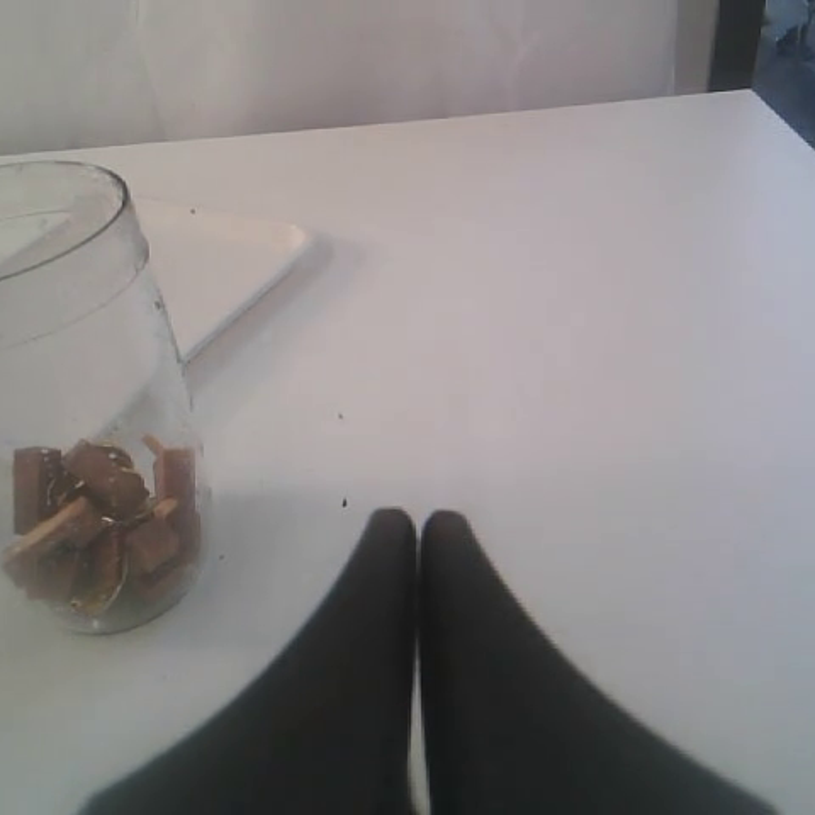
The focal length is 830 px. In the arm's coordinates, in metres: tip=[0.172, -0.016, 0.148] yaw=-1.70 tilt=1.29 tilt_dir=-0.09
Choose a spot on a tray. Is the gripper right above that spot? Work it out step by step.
Tray: pixel (231, 257)
Going straight down, the gripper lands: below the picture
Error right in the picture ≈ -0.128 m
Error up in the picture ≈ 0.395 m
Picture right, in the arm's axes = (cos(yaw), sin(yaw)) = (cos(-1.70), sin(-1.70)) = (-0.129, -0.992)
Picture up, in the arm's axes = (-sin(yaw), cos(yaw)) = (0.992, -0.129)
Move = error right · picture right + error up · picture up = -0.128 · (-0.129, -0.992) + 0.395 · (0.992, -0.129) = (0.408, 0.076) m
Target = tip + move = (0.172, -0.016) + (0.408, 0.076) = (0.580, 0.060) m
Length of the move = √(0.408² + 0.076²) = 0.415 m
Lined up (within 0.02 m)? 0.415 ≥ 0.02, so no
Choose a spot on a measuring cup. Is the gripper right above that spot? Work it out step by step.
Measuring cup: pixel (34, 393)
Going straight down, the gripper lands: below the picture
Error right in the picture ≈ -0.108 m
Error up in the picture ≈ 0.107 m
Picture right, in the arm's axes = (cos(yaw), sin(yaw)) = (cos(-1.70), sin(-1.70)) = (-0.129, -0.992)
Picture up, in the arm's axes = (-sin(yaw), cos(yaw)) = (0.992, -0.129)
Move = error right · picture right + error up · picture up = -0.108 · (-0.129, -0.992) + 0.107 · (0.992, -0.129) = (0.120, 0.093) m
Target = tip + move = (0.172, -0.016) + (0.120, 0.093) = (0.292, 0.077) m
Length of the move = √(0.120² + 0.093²) = 0.152 m
Lined up (within 0.02 m)? 0.152 ≥ 0.02, so no
